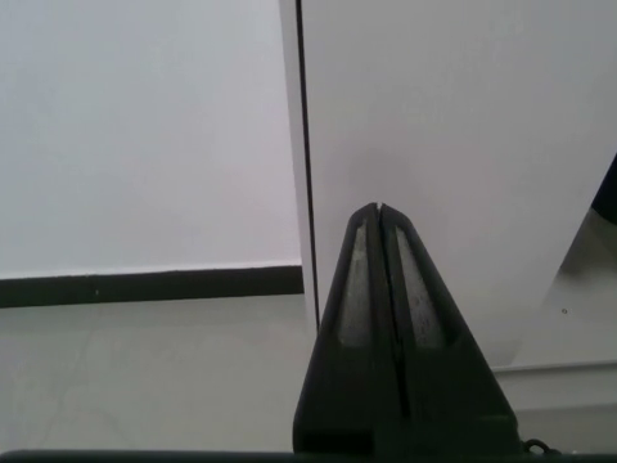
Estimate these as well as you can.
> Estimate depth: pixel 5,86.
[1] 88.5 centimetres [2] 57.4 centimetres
2
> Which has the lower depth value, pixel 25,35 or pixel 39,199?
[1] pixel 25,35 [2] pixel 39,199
1
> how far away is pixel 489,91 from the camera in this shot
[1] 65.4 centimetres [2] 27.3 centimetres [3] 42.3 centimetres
2
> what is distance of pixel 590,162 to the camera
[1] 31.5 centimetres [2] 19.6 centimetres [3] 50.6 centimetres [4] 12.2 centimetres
1
